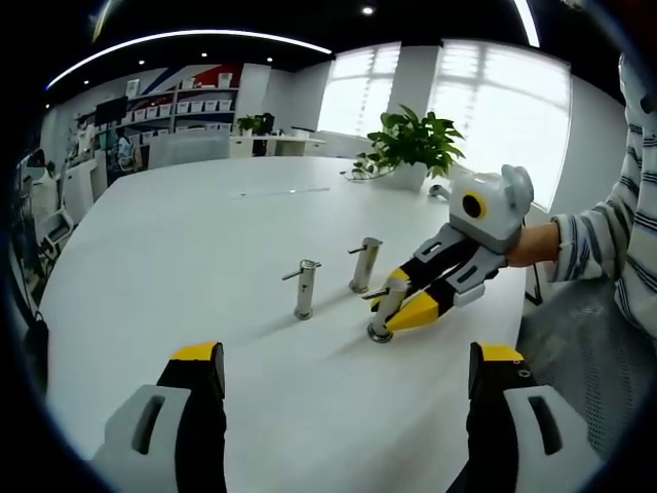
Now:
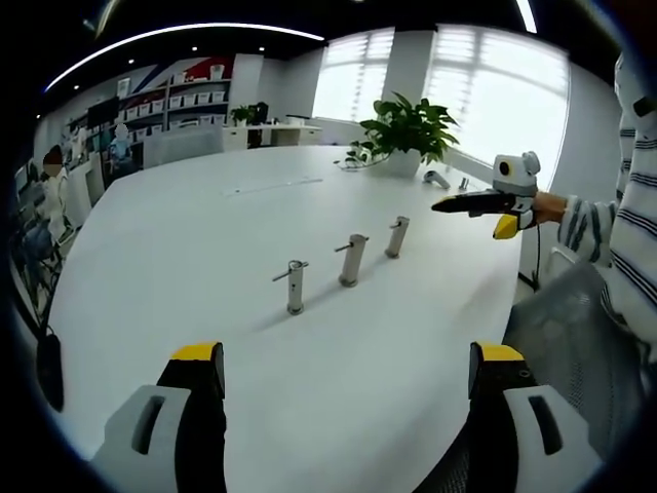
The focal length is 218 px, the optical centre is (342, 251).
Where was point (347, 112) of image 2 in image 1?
[352, 126]
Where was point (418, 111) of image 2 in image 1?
[424, 124]
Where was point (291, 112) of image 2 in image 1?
[296, 124]
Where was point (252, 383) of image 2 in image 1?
[254, 391]
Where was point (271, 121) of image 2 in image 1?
[276, 132]
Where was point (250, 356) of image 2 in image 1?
[254, 362]
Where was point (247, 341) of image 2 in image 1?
[251, 346]
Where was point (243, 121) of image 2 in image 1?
[249, 131]
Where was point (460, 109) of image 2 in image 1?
[464, 124]
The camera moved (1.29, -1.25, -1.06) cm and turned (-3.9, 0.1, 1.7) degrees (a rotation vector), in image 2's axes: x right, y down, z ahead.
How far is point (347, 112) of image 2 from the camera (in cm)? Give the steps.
In image 1: (352, 126)
Lens distortion: too large to triangulate
Depth by eye ≈ 302.7 cm
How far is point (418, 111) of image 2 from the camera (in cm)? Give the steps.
In image 1: (424, 124)
Lens distortion: too large to triangulate
Depth by eye ≈ 72.0 cm
